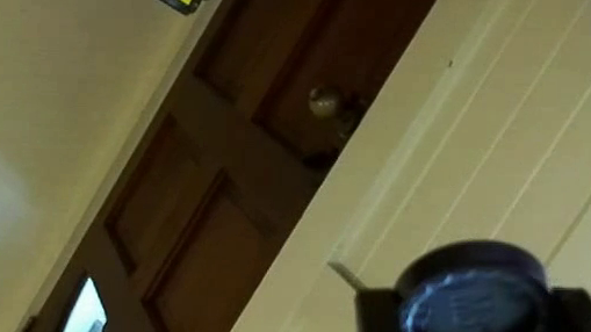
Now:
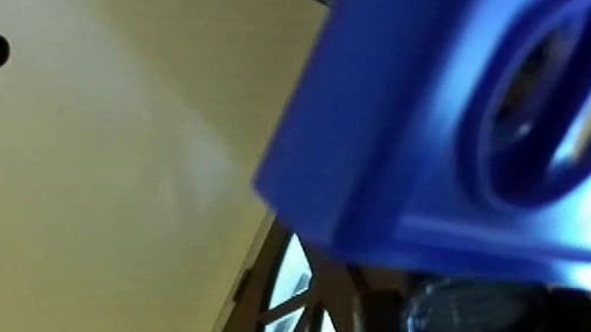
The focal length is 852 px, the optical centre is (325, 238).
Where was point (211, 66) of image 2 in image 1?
[12, 96]
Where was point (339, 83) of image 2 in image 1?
moved
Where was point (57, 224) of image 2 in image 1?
out of view
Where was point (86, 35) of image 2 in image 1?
out of view
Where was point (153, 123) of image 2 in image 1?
out of view
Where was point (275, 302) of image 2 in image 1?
out of view
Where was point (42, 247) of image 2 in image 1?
out of view
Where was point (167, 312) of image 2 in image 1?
out of view
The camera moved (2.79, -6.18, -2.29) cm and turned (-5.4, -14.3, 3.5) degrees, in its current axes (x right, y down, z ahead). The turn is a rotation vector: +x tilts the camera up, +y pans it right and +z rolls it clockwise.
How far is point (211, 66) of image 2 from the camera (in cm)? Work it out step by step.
Same point in image 1: (12, 96)
Lens distortion: small
With the camera's turn undone = (12, 96) rotated by (5.4, 14.3, -3.5) degrees = (224, 35)
Disparity in y = 35 - 66 = -31 px
Pixels from centre = 35 - 238 = -203 px
Depth = (focal length * move down - pixels from centre * move ahead) / disparity = (852 * (-6.18) - (-203) * (-2.29)) / (-31) = (-5265.36 - 464.87) / (-31) = -5730.23 / (-31) = 184.8 cm
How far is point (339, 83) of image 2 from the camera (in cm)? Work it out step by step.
Same point in image 1: it moved, so can't triangulate
Depth: about 8.4 cm
